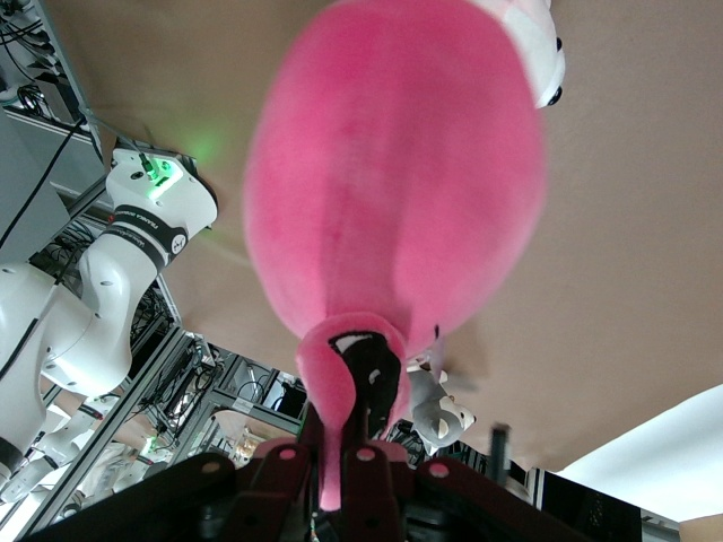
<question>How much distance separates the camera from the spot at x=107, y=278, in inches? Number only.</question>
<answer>26.6</answer>
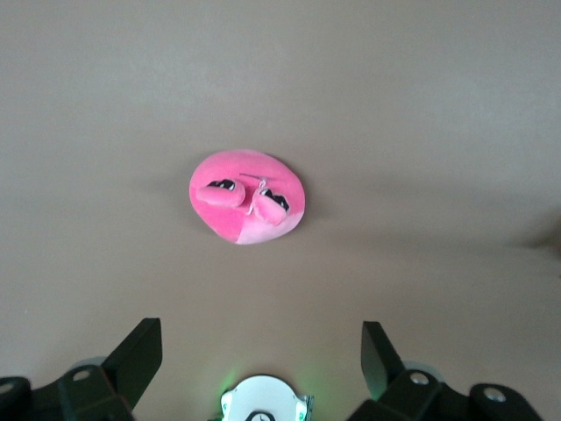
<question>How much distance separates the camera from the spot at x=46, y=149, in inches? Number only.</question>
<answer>24.5</answer>
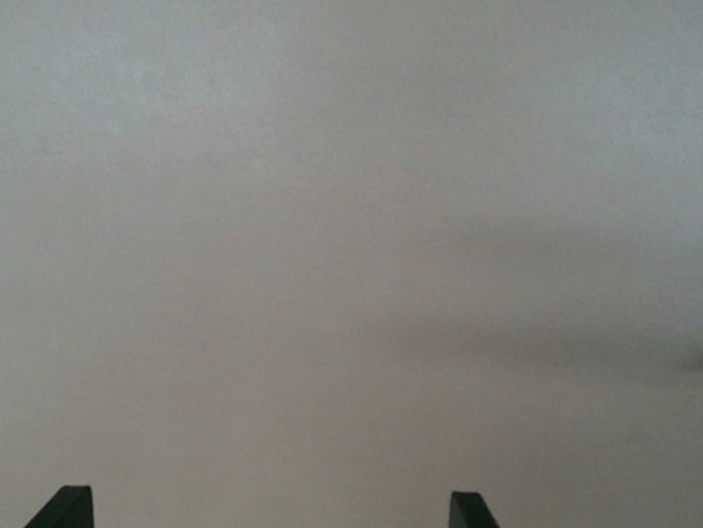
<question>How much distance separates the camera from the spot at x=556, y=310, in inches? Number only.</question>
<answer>24.4</answer>
